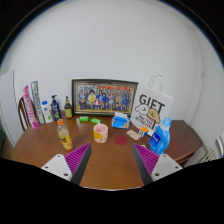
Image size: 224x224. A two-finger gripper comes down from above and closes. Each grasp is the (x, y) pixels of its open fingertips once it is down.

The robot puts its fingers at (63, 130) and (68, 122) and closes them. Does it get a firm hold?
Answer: No

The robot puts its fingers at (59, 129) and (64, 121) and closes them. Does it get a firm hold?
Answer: Yes

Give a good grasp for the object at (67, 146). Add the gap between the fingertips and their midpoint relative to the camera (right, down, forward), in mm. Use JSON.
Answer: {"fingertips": [[54, 126], [67, 124]], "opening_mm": 74, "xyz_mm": [-271, 74, 399]}

